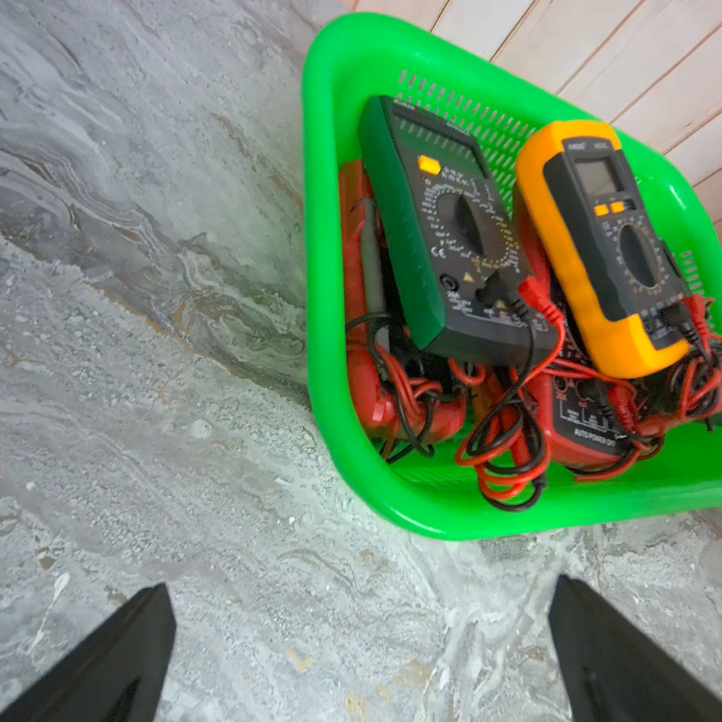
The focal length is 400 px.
(1) Camera view: the dark green multimeter at (450, 231) left or right of the gripper?
Solution: Compared with the jaws, the dark green multimeter at (450, 231) is off to the right.
(2) Which way should I jog the tool to line it up with the orange multimeter at (614, 266), left or right?
Solution: In this image, the orange multimeter at (614, 266) sits on the gripper's right.
(3) vertical gripper-frame offset to the dark green multimeter at (450, 231)?
Solution: Aligning the fingers with the dark green multimeter at (450, 231), as seen in the wrist camera, takes a vertical move of 5.4 centimeters up.
(4) How far forward until the jaws are level with the orange multimeter at (614, 266)?
Solution: The gripper's remaining advance to be level with the orange multimeter at (614, 266) is 15.1 centimeters.
(5) Along the approach direction, how far is the dark green multimeter at (450, 231) past the fingertips?
Solution: The fingertips would come level with the dark green multimeter at (450, 231) after a forward move of 14.8 centimeters.
